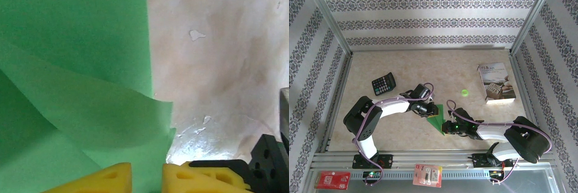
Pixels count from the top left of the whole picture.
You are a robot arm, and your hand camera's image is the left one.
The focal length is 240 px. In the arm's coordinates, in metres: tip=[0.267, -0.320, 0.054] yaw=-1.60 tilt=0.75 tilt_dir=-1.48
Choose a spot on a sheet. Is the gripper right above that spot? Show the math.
Sheet: at (45, 29)
Spot straight below the gripper: (100, 139)
Gap right in the image ~ -0.017 m
Gap up in the image ~ 0.054 m
Image right, in the arm's axes = (cos(yaw), sin(yaw)) = (cos(-1.60), sin(-1.60)) = (-0.029, -1.000)
Image up, in the arm's axes = (-sin(yaw), cos(yaw)) = (1.000, -0.029)
Move = gap right * image right + gap up * image up = -0.017 * (-0.029, -1.000) + 0.054 * (1.000, -0.029) = (0.054, 0.015) m
Goal = tip + move = (0.267, -0.320) + (0.054, 0.015) = (0.321, -0.305) m
Distance to move = sqrt(0.054**2 + 0.015**2) = 0.056 m
Lined up (within 0.02 m)? 0.056 >= 0.02, so no
